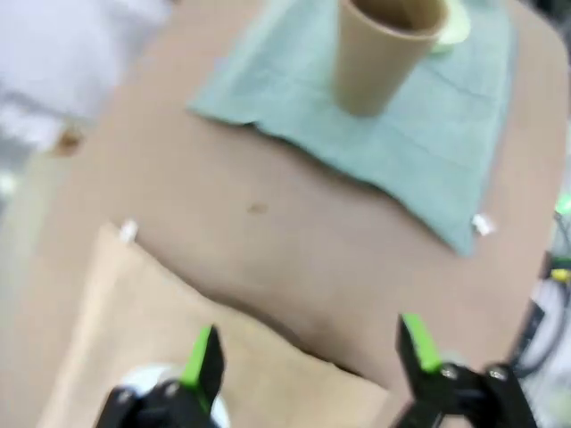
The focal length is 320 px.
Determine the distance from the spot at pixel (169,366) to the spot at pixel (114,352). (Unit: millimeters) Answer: around 65 millimeters
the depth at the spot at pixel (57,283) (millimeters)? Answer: around 321 millimeters
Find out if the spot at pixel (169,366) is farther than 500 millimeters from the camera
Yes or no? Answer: no
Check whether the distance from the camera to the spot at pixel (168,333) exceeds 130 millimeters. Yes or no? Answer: yes
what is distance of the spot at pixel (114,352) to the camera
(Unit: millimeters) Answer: around 300 millimeters
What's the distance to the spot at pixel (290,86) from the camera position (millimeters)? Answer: around 350 millimeters
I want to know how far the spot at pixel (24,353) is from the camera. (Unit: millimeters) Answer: around 306 millimeters
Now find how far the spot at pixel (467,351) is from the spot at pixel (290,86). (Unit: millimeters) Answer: around 371 millimeters
